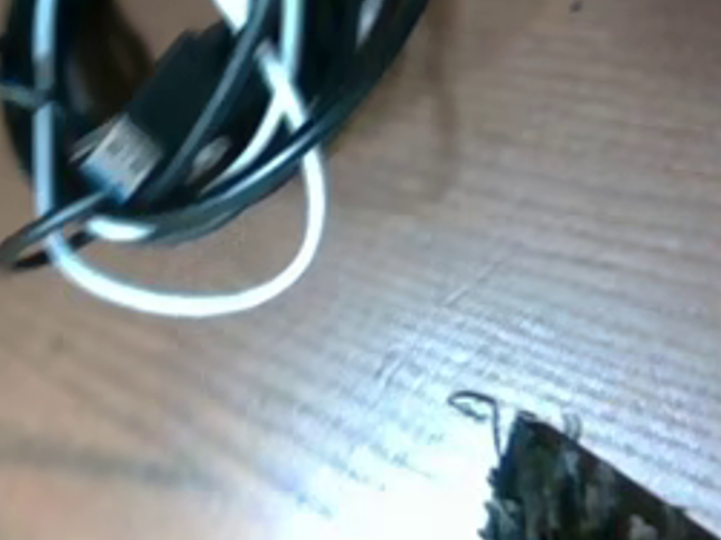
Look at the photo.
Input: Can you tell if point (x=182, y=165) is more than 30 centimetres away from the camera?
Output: no
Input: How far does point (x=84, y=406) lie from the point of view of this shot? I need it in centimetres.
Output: 26.3 centimetres
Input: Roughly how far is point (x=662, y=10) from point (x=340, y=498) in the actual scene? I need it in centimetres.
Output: 12.8 centimetres
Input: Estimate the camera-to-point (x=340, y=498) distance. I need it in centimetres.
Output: 23.2 centimetres
